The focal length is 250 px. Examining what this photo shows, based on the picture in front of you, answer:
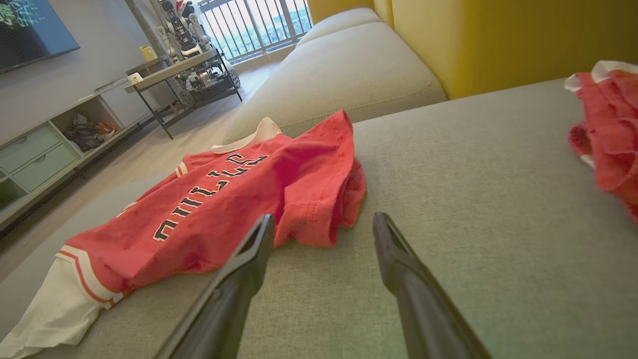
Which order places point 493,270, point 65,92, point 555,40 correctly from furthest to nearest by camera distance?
point 65,92 → point 555,40 → point 493,270

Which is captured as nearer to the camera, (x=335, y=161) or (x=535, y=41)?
(x=335, y=161)

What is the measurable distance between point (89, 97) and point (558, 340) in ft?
8.203

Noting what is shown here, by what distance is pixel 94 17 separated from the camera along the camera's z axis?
1.987 metres

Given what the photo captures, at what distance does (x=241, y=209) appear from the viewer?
0.684 feet

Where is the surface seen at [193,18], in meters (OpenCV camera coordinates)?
(-1.102, -1.393, 2.089)

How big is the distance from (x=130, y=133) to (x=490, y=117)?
284.9 centimetres

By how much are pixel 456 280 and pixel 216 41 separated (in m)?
3.480

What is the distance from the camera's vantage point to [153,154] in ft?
5.503

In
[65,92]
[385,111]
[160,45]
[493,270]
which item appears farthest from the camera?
[160,45]

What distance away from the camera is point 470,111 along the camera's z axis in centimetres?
27.9

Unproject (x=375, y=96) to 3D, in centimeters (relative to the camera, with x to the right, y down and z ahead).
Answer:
(11.2, -16.8, 50.4)

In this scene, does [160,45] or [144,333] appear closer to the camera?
[144,333]

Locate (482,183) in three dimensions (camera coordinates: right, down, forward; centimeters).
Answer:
(12.3, 0.3, 18.7)

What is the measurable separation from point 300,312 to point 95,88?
2.748 meters

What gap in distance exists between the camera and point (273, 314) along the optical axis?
6.11 inches

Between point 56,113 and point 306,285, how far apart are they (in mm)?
2311

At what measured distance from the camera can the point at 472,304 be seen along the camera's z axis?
0.410 feet

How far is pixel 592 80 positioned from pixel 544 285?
0.176 meters

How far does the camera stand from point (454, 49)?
0.435 meters

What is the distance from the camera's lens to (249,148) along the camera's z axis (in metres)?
0.327

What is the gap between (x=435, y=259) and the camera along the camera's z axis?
0.493 ft

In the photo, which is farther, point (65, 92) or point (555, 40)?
point (65, 92)
